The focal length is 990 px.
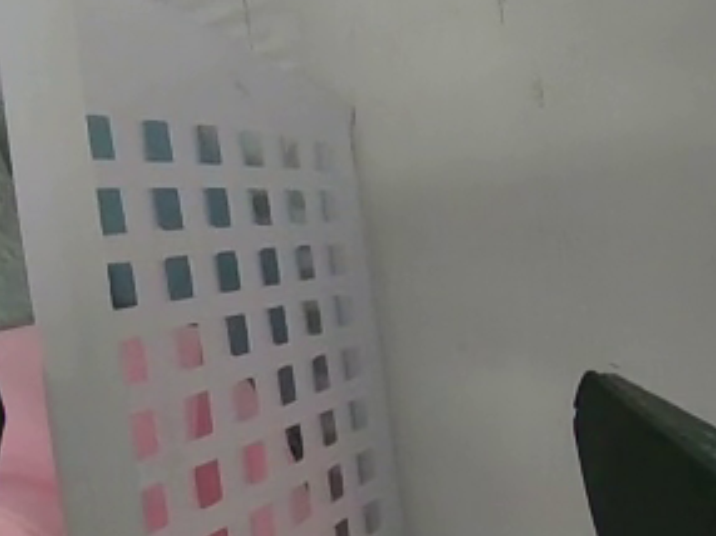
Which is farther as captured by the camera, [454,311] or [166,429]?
[454,311]

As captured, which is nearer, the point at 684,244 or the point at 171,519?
the point at 171,519

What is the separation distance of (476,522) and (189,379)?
0.283ft

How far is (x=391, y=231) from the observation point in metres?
0.214

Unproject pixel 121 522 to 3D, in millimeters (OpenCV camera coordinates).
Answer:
(-28, 30, 114)

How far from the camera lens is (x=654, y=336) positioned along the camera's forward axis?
18.0 centimetres

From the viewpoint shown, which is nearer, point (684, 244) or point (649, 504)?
point (649, 504)

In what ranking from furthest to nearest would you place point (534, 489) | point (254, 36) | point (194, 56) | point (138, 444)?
point (254, 36)
point (534, 489)
point (194, 56)
point (138, 444)

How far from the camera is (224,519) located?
0.150m

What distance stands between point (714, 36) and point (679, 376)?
0.193ft

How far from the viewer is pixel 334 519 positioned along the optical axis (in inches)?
7.21

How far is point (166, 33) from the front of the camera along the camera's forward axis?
16.1 centimetres

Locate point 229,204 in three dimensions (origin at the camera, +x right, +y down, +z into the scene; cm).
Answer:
(-2.2, -1.1, 16.5)

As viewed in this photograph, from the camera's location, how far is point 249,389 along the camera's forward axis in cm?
16.2

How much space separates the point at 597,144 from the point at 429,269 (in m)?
0.045

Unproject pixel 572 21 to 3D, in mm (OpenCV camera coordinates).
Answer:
(39, -46, 185)

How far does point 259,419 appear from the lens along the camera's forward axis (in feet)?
0.534

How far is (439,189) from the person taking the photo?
206 millimetres

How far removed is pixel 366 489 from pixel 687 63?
0.100m

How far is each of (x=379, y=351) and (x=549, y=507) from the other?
48mm

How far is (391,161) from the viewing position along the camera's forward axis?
0.699 ft

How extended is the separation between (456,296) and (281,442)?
2.18 inches

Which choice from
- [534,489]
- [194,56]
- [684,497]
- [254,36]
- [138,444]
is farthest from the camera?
[254,36]
